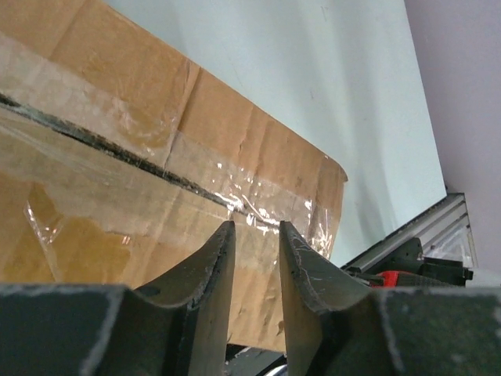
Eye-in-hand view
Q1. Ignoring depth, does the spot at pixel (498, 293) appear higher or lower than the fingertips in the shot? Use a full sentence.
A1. The spot at pixel (498, 293) is lower in the shot.

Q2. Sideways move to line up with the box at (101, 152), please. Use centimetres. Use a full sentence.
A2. Compared with the fingertips, the box sits off to the side by 6.6 centimeters to the left.

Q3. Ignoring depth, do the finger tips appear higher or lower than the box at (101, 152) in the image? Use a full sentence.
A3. The finger tips are lower in the image.

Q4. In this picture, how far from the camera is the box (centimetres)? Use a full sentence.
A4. Looking through the camera, the box is about 14.2 centimeters away.

